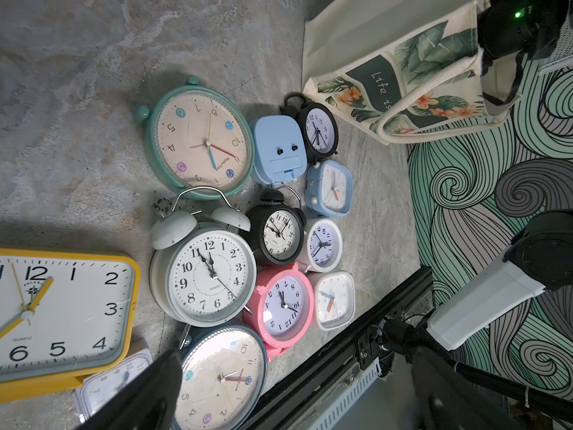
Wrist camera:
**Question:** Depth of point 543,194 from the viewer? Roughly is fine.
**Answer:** about 54 centimeters

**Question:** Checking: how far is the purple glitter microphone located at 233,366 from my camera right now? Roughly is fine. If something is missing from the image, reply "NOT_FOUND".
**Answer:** NOT_FOUND

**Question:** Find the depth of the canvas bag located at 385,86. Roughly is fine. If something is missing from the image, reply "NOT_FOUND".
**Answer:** about 38 centimeters

